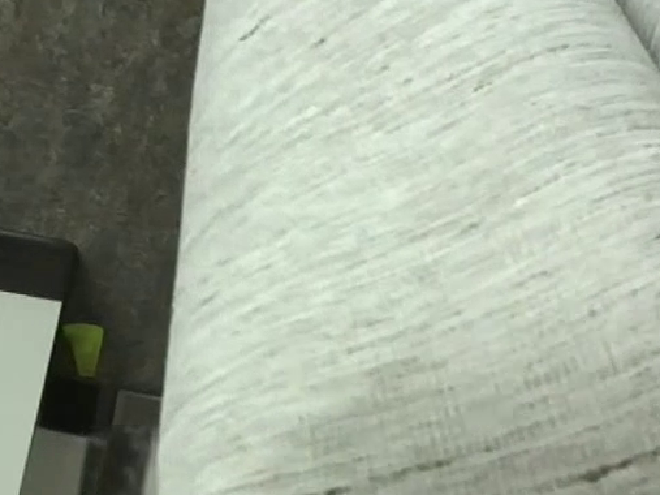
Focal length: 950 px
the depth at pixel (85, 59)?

That's 1.629 meters.

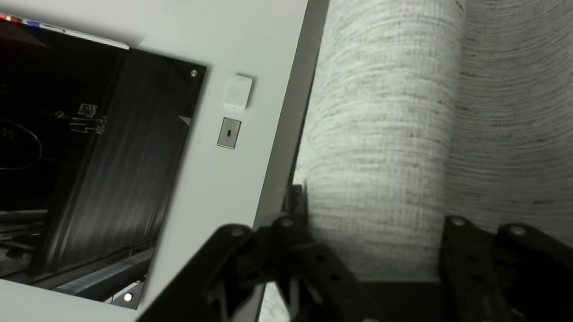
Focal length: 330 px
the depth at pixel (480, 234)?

That's 0.121 meters.

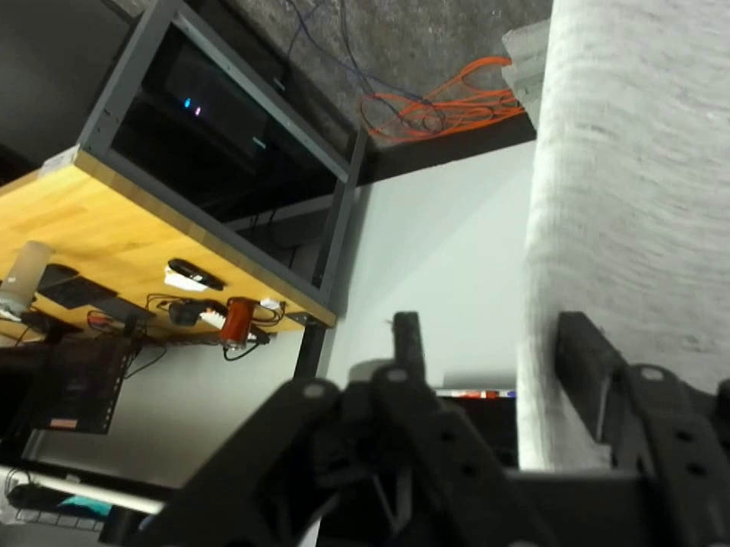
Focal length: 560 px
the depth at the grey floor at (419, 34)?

That's 1.767 meters.

